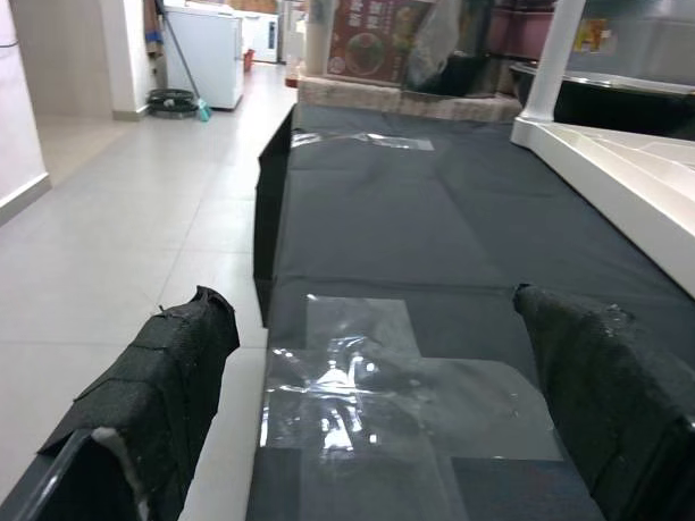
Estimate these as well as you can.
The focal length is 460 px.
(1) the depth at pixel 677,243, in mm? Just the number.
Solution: 343
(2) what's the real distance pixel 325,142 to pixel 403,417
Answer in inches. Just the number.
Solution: 16.3
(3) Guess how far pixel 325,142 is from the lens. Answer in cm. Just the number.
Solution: 55.0
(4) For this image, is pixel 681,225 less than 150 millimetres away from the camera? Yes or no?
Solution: No.
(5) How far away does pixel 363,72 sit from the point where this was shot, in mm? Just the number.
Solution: 1099
